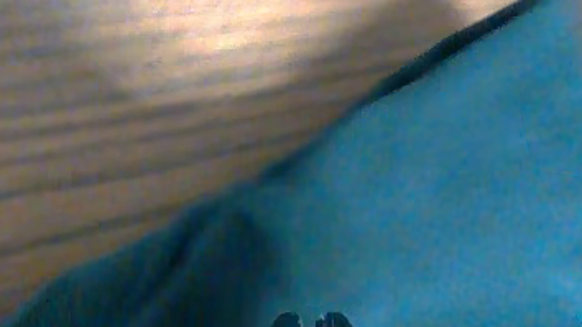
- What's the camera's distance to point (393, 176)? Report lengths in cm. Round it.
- I'd say 18 cm.
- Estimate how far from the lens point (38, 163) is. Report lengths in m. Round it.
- It's about 0.13 m away.
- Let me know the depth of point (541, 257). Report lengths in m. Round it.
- Depth: 0.20 m.
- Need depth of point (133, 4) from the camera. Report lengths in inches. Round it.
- Maybe 6 in.
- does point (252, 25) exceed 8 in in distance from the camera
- Nope
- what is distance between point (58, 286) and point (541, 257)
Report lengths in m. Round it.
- It's about 0.17 m.
